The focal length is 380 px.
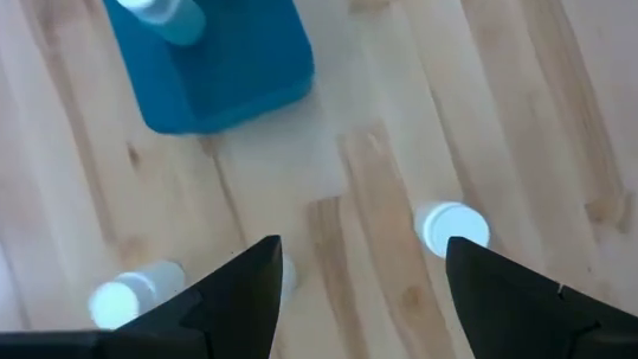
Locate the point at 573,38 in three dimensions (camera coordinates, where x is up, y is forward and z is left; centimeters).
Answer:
(12.8, 34.1, -23.2)

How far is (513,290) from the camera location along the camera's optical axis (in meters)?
0.072

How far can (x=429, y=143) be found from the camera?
1.147 ft

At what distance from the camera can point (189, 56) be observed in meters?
0.369

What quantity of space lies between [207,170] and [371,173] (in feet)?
0.503

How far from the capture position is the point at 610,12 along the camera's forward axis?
1.112ft

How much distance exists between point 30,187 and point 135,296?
0.633 ft

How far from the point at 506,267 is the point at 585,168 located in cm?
32.6

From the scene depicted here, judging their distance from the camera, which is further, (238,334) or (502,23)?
(502,23)

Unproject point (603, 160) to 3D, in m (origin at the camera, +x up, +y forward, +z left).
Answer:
(0.017, 0.335, -0.257)

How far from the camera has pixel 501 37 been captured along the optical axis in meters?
0.346

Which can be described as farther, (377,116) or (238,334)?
(377,116)

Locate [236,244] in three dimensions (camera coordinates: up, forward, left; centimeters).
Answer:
(-6.1, 36.0, 7.7)

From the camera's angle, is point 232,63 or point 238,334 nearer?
point 238,334

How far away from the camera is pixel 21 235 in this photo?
38.0 centimetres

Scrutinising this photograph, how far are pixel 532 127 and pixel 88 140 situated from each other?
419mm

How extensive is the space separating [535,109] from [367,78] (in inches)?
6.12

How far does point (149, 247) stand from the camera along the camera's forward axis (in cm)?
36.9

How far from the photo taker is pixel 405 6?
0.355m

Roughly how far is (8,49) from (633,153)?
23.64 inches

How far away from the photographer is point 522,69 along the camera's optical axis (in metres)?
0.344
